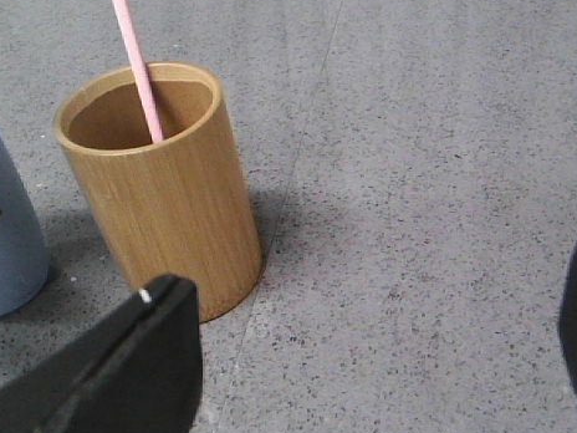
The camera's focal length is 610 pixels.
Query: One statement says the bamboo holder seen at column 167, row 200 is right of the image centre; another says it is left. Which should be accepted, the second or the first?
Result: the second
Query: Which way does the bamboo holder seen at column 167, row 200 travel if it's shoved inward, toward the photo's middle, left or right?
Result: right
